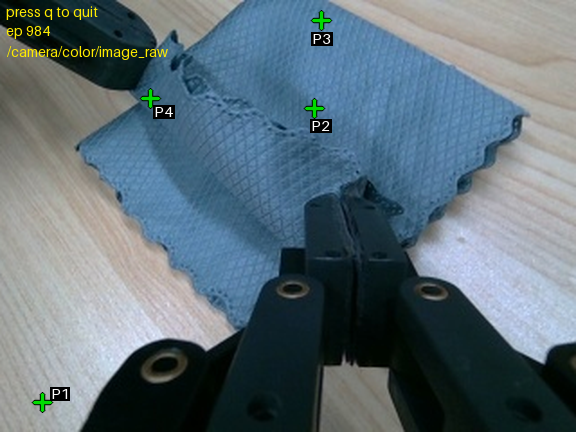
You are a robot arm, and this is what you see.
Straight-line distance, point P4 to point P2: 2 inches.
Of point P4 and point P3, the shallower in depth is point P4.
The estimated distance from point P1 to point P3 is 6 inches.
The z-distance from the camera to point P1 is 5 inches.
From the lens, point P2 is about 6 inches away.
